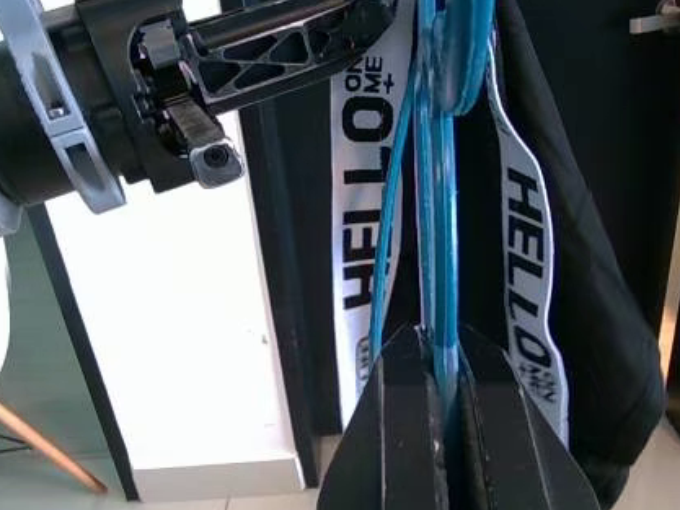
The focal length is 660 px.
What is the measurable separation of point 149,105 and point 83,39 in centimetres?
2.4

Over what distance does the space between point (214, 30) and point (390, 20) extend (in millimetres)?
54

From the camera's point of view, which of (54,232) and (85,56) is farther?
(54,232)

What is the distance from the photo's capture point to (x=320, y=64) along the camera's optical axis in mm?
208

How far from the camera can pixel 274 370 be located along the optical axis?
1.117 meters

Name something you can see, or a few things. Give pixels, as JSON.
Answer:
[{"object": "blue bar", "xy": [460, 25]}]

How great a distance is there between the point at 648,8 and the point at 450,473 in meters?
1.123

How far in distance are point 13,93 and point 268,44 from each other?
0.073m

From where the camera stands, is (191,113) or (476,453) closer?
(476,453)

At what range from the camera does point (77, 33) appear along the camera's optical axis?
0.188 meters

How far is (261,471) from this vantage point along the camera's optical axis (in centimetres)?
119.0

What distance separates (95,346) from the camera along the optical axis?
3.616ft

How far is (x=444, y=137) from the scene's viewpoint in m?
0.083

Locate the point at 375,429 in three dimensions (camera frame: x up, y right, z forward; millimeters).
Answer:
(-20, 4, 75)

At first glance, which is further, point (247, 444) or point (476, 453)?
point (247, 444)

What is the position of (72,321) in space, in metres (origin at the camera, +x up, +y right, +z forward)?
(-0.107, -0.426, 1.080)

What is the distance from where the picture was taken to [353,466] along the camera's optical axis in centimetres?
7.2

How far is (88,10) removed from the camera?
187mm
